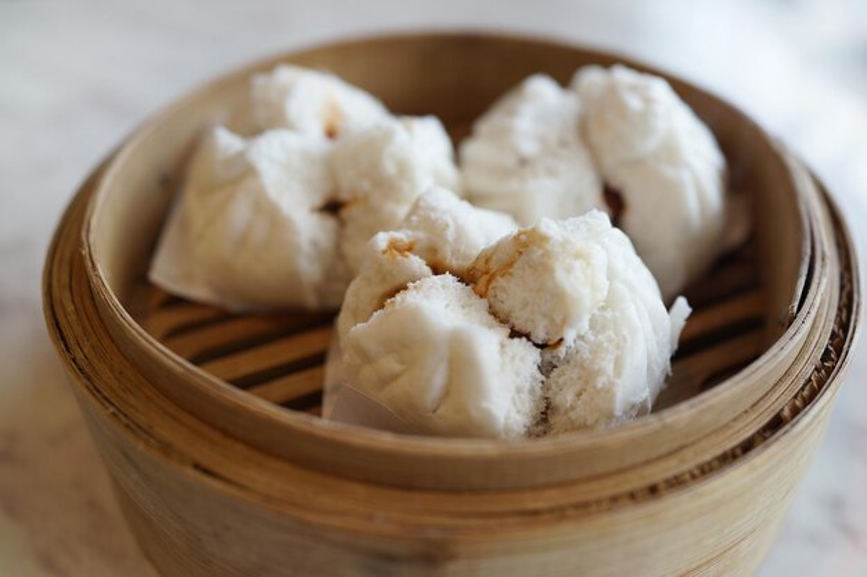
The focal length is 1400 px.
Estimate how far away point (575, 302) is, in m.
0.28
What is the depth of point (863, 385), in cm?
38.0
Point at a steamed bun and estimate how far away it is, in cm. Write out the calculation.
Location: (510, 330)
Edges: (338, 330), (682, 327)
Size in the image = √((682 − 338)² + (330 − 327)²) = 344 px
Physical size ≈ 7.1 cm
Depth = focal length × physical size / size in the image = 1400 × 7.1 / 344 = 28.9 cm
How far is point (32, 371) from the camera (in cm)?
38.2
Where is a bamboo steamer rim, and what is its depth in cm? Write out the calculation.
Location: (731, 464)
Edges: (111, 414), (837, 386)
Size in the image = √((837 − 111)² + (414 − 386)²) = 727 px
Physical size ≈ 15.5 cm
Depth = focal length × physical size / size in the image = 1400 × 15.5 / 727 = 29.8 cm
